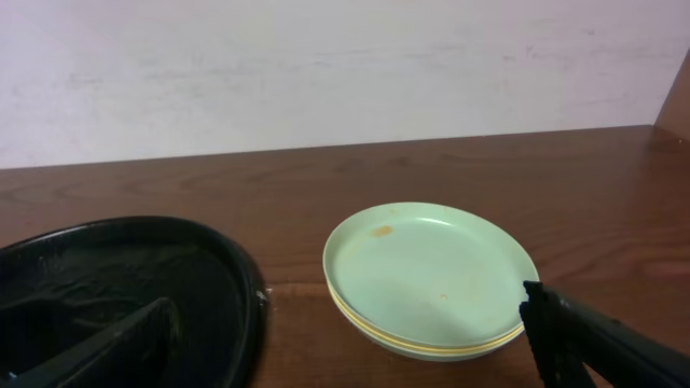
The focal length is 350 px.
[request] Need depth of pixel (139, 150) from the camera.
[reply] Pixel (139, 150) sits about 61.4 centimeters away.
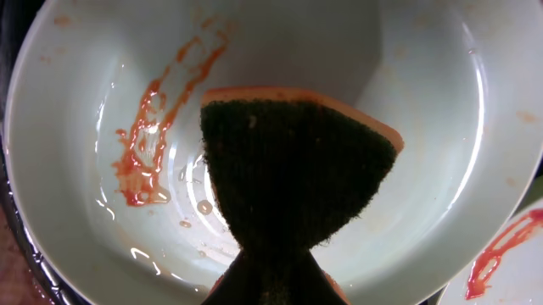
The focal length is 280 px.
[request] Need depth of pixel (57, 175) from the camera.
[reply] Pixel (57, 175) sits about 9.4 centimeters away.
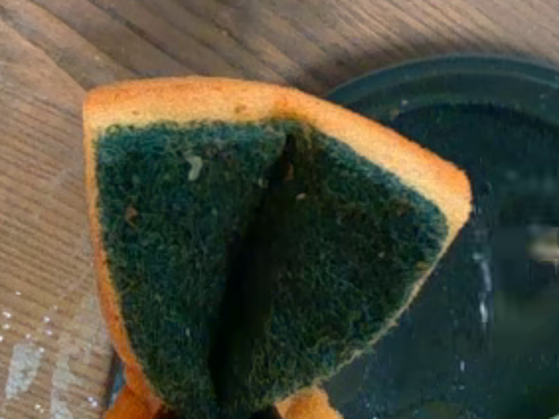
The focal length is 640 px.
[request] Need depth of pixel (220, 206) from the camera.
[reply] Pixel (220, 206) sits about 8.1 centimeters away.
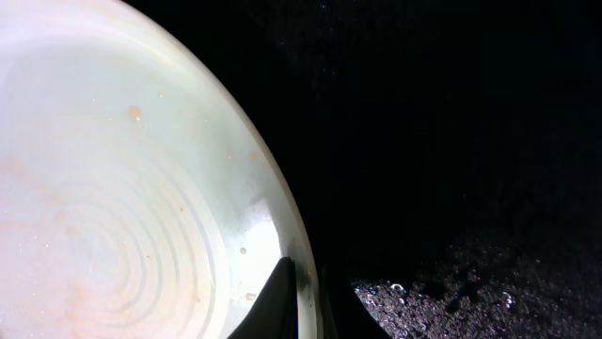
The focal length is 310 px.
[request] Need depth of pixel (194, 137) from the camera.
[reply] Pixel (194, 137) sits about 10.1 centimeters away.
